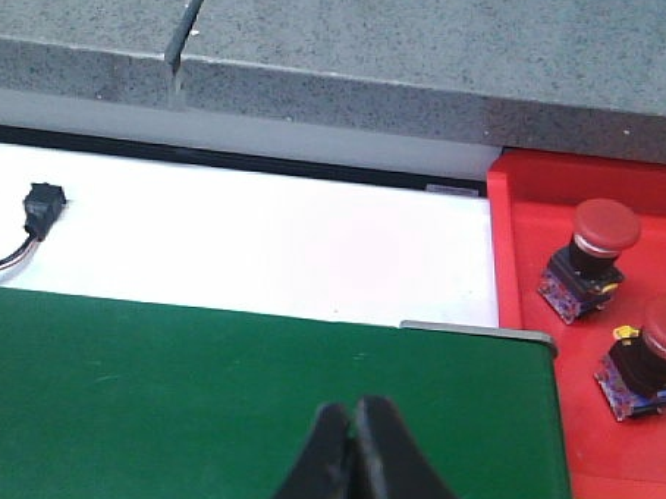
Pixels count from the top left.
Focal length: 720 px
Question: How far is it from the fingertips to the small black connector near 44,203?
Answer: approx. 418 millimeters

